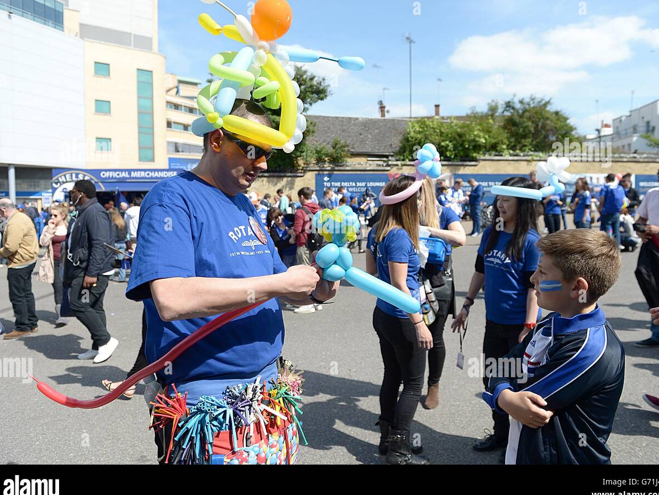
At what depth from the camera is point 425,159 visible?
13.3 feet

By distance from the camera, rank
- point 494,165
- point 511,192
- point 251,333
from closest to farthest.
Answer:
point 251,333
point 511,192
point 494,165

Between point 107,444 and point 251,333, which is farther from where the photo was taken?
point 107,444

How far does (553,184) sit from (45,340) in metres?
6.46

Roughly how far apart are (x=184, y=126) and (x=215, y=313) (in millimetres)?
62636

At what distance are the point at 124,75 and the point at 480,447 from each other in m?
44.2

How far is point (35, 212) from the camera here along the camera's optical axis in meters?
18.4

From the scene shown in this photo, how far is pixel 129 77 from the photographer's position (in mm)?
40673

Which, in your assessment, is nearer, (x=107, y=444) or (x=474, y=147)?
(x=107, y=444)

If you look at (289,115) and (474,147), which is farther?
(474,147)

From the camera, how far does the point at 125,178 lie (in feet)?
69.0

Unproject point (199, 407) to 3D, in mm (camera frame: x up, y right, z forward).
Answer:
(-539, -439, 1633)

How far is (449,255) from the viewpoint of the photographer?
4.29 m

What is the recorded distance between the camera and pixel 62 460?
11.3 feet

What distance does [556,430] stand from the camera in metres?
1.84

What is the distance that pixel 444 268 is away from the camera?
13.9 ft

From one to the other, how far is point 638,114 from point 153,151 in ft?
208

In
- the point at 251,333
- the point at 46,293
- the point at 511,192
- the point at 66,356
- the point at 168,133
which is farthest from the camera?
the point at 168,133

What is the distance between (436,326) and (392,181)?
1391mm

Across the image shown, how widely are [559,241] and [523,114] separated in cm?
3858

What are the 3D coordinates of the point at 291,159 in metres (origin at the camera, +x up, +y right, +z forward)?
(5.16, -2.23, 28.49)

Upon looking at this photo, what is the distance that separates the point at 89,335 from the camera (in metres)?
6.76

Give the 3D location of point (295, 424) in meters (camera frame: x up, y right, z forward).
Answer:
(-0.69, -0.13, 1.88)
